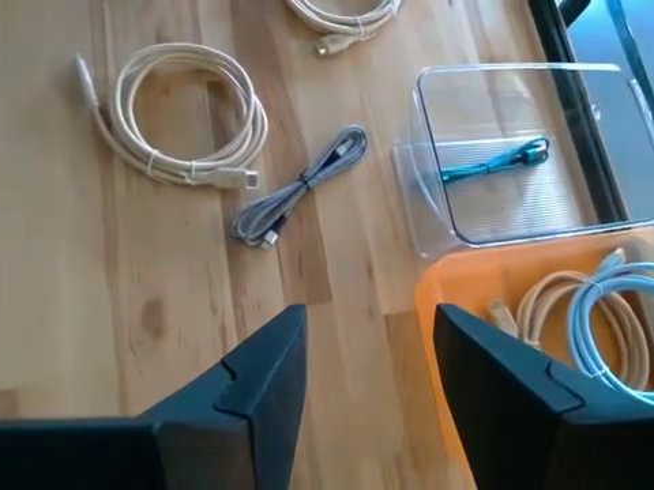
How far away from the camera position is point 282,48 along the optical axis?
46.7cm

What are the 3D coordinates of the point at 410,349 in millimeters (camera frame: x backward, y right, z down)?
(-412, 79, 98)

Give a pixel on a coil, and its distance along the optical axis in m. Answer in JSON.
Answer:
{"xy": [176, 112], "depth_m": 0.424}

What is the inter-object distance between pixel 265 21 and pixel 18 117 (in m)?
0.256

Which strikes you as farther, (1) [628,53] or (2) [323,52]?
(1) [628,53]

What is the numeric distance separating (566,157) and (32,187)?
549mm

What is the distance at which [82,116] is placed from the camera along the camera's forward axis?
40.5 cm

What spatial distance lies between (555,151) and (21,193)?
1.787 ft

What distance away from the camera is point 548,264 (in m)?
0.453

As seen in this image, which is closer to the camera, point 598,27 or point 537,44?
point 537,44

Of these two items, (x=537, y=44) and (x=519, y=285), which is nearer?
(x=519, y=285)

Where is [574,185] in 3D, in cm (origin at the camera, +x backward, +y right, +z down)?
(-49.8, 28.4, -6.8)

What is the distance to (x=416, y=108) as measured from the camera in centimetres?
37.4

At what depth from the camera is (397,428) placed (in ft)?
1.284

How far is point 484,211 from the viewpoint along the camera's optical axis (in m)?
0.463

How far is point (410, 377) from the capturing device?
405 millimetres

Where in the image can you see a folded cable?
(299, 184)

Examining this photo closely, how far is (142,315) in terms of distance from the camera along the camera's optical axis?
372 millimetres

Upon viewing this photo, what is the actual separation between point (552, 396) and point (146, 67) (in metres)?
0.439
